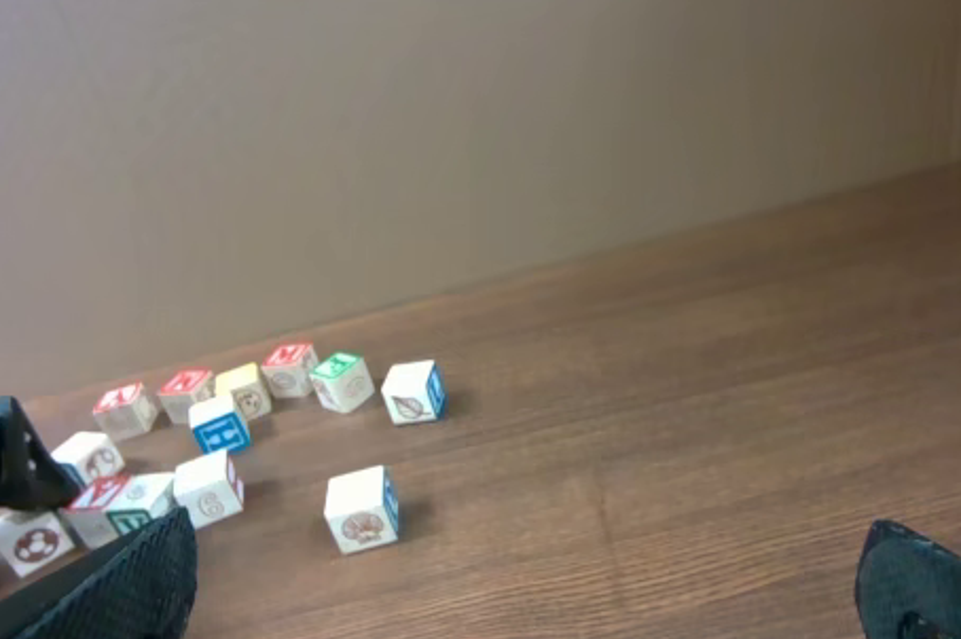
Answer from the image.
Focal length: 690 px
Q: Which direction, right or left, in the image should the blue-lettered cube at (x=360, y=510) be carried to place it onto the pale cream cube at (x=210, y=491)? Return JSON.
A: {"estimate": "left"}
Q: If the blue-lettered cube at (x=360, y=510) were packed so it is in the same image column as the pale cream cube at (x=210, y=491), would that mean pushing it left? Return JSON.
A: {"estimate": "yes"}
